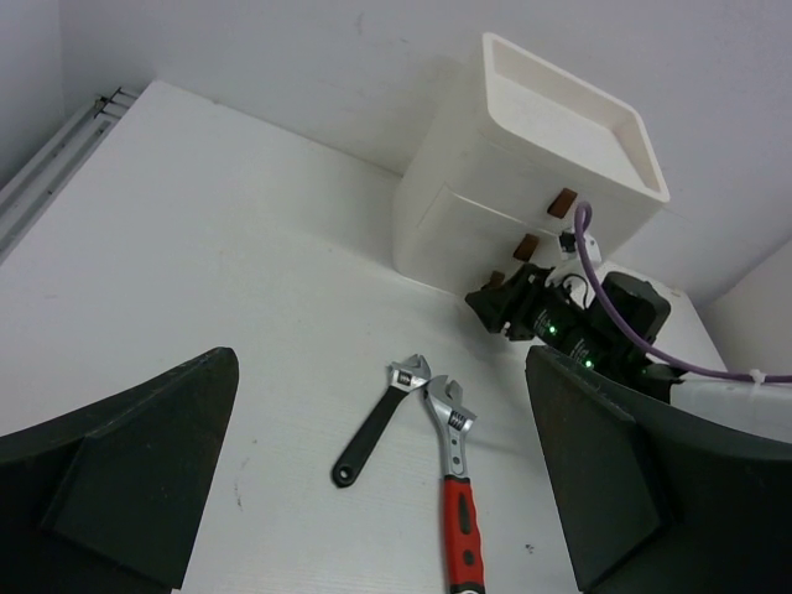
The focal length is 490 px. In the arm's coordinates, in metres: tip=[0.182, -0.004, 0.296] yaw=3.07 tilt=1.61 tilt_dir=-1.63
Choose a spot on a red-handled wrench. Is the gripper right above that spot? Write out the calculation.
Red-handled wrench: at (452, 417)
Where the gripper would land: (225, 574)
Error right in the image: about 0.204 m
Error up in the image: about 0.171 m
Image right, in the arm's axes = (cos(yaw), sin(yaw)) = (cos(3.07), sin(3.07)) = (-0.997, 0.072)
Image up, in the arm's axes = (-sin(yaw), cos(yaw)) = (-0.072, -0.997)
Move = error right * image right + error up * image up = 0.204 * (-0.997, 0.072) + 0.171 * (-0.072, -0.997) = (-0.216, -0.156) m
Goal = tip + move = (0.182, -0.004) + (-0.216, -0.156) = (-0.034, -0.160) m
Distance to move = sqrt((-0.216)^2 + (-0.156)^2) = 0.266 m
Lined up (within 0.02 m)? 0.266 >= 0.02, so no
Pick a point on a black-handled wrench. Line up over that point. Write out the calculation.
Black-handled wrench: at (411, 374)
Where the gripper would land: (225, 574)
Error right in the image: about 0.157 m
Error up in the image: about 0.217 m
Image right, in the arm's axes = (cos(yaw), sin(yaw)) = (cos(3.07), sin(3.07)) = (-0.997, 0.072)
Image up, in the arm's axes = (-sin(yaw), cos(yaw)) = (-0.072, -0.997)
Move = error right * image right + error up * image up = 0.157 * (-0.997, 0.072) + 0.217 * (-0.072, -0.997) = (-0.172, -0.205) m
Goal = tip + move = (0.182, -0.004) + (-0.172, -0.205) = (0.010, -0.209) m
Distance to move = sqrt((-0.172)^2 + (-0.205)^2) = 0.268 m
Lined up before moving (within 0.02 m)? 0.268 >= 0.02, so no
